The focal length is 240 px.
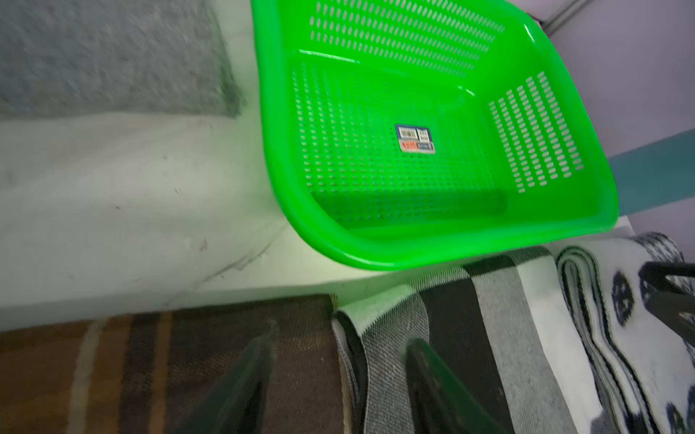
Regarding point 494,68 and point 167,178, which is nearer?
point 167,178

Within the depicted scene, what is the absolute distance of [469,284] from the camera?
251mm

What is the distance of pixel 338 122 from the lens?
0.878 ft

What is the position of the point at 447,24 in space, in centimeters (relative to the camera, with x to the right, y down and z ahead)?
(12.0, -20.5, 28.1)

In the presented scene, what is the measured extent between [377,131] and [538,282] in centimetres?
26.1

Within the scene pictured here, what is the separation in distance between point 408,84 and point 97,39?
306 millimetres

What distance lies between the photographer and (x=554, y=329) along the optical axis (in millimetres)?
283

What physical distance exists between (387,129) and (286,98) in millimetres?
175

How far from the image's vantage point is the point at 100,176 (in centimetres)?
17.2

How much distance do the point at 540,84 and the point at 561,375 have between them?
321 millimetres

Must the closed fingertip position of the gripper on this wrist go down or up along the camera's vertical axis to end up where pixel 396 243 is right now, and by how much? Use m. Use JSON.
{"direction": "up", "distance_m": 0.034}

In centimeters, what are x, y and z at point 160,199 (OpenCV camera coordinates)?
(-13.8, -1.0, 18.2)

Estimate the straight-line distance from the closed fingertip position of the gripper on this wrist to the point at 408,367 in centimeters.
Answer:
2.6

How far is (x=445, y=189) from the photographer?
0.301 metres

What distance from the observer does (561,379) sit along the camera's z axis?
26.2cm

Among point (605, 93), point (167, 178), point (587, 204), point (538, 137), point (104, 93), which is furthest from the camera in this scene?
point (605, 93)

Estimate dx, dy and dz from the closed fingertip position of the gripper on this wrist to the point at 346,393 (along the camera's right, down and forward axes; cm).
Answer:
(0.2, 6.9, 7.7)

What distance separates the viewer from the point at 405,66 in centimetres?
31.7

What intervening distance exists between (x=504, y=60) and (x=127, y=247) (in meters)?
0.453

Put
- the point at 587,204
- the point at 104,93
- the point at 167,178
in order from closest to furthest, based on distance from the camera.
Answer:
the point at 104,93
the point at 167,178
the point at 587,204

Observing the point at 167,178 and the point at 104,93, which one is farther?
the point at 167,178

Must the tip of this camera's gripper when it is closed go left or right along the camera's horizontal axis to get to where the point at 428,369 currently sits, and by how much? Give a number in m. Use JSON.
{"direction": "right", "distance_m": 0.027}

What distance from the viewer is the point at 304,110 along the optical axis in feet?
0.838

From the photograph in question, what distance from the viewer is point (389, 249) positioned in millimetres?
139

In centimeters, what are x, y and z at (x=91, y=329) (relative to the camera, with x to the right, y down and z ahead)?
(-13.3, 5.7, 12.7)

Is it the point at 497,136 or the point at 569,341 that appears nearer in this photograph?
the point at 569,341

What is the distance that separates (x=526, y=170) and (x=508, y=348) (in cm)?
21.2
